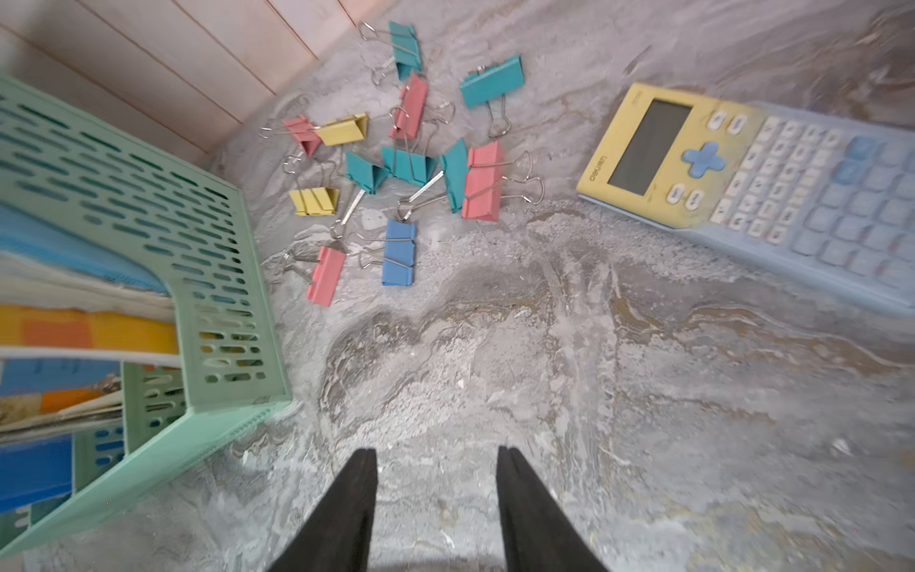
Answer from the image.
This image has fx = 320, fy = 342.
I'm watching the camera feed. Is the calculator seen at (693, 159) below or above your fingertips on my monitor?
Above
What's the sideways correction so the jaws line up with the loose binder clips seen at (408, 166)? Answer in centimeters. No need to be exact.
Left: 3 centimeters
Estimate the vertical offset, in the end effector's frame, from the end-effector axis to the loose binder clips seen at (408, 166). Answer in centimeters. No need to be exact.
Up: 5 centimeters
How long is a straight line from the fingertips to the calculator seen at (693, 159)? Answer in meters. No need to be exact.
0.22 meters
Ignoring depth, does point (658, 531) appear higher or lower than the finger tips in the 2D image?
Lower
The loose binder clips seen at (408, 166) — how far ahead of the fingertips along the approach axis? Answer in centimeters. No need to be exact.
24 centimeters
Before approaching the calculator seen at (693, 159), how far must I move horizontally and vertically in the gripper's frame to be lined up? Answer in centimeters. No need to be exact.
Right: 16 centimeters; up: 6 centimeters
